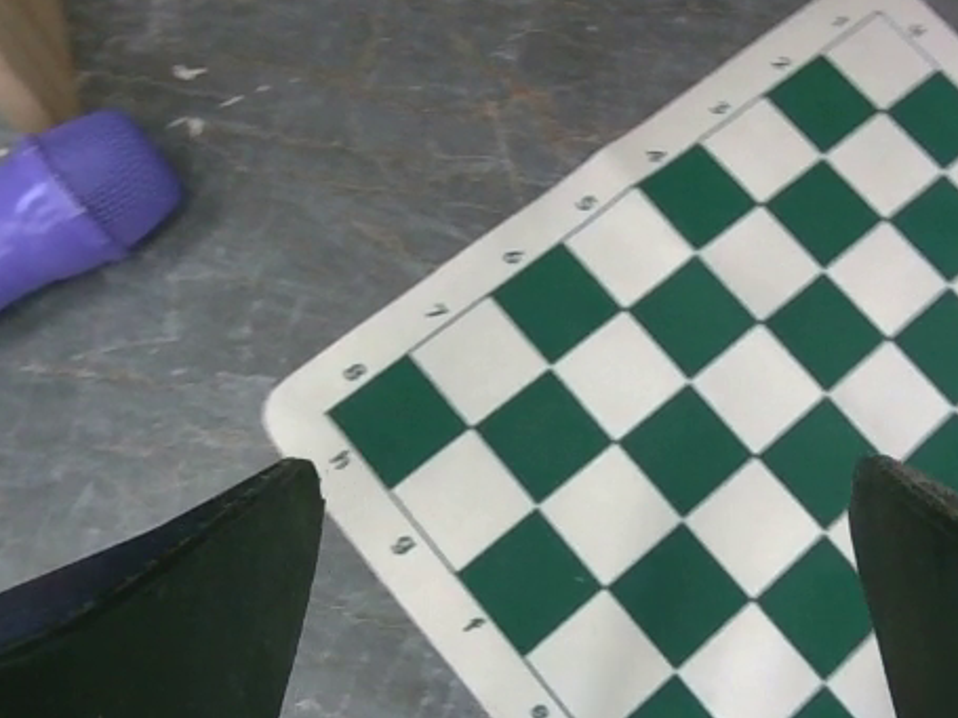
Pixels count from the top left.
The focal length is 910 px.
Is a 9 cm forward movement of the gripper going to undershoot the purple toy microphone with the fingertips? Reply YES or NO. -> YES
To reach the purple toy microphone, which way would the checkered board at (836, 272) need to slide across the image, right or left? -> Left
